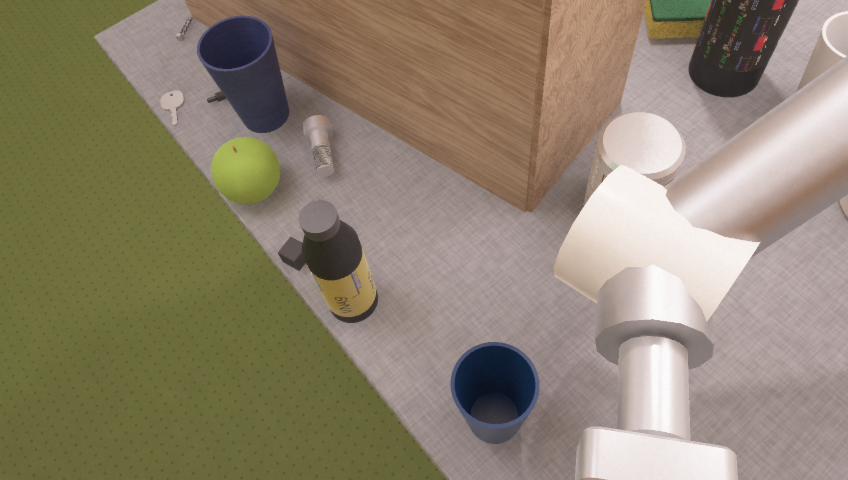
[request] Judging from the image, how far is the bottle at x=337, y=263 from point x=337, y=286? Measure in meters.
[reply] 0.034m
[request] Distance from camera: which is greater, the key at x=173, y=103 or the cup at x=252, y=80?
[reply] the key
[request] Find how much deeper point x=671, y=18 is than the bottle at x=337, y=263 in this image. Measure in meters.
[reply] 0.213m
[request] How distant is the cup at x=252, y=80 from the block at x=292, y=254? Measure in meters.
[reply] 0.183m
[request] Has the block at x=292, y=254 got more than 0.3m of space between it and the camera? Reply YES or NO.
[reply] YES
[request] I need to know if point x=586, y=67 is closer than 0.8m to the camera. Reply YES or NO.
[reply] YES
